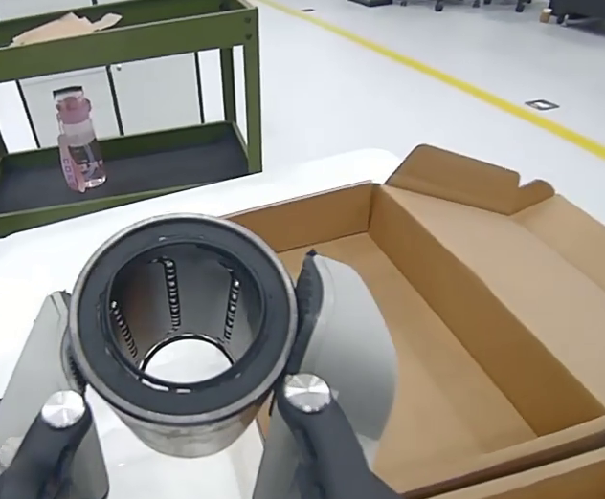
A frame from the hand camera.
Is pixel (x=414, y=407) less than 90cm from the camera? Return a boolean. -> true
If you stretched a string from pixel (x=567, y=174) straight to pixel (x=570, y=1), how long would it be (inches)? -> about 85in
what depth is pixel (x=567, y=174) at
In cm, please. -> about 191cm
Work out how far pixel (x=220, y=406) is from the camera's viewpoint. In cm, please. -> about 10cm
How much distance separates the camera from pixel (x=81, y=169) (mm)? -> about 1026mm
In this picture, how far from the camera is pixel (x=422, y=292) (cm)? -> about 48cm
